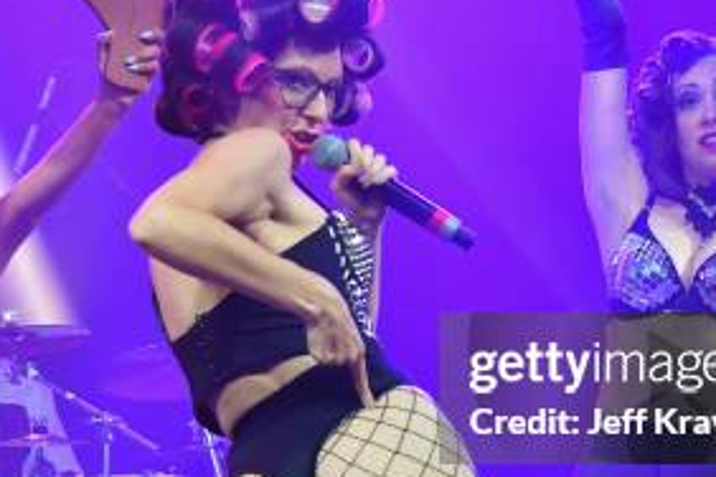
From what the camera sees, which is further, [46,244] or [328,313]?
[46,244]

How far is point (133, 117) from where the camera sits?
4271 mm

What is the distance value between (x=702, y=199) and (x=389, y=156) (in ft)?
2.39

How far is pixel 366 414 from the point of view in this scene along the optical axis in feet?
10.4

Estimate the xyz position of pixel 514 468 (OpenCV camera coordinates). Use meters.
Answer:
(0.35, 0.52, 4.18)

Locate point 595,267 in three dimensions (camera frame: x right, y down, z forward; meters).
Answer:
(0.55, 0.07, 4.26)

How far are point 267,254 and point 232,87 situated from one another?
0.53m

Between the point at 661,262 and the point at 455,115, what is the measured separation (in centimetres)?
61

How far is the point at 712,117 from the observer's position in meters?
4.20

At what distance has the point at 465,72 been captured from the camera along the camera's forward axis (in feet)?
14.4

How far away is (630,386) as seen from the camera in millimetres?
4167

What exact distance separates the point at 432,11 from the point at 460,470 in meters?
1.56

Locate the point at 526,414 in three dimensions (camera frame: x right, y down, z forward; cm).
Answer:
(38, 40, 419)

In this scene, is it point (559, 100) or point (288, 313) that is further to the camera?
point (559, 100)

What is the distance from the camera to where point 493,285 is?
427cm

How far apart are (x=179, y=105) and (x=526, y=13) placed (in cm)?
106

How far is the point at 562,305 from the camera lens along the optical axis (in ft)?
13.9

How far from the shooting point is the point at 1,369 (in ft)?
13.8

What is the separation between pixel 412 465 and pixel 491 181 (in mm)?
1340

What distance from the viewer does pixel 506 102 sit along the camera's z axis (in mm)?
4365

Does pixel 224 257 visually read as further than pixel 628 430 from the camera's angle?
No
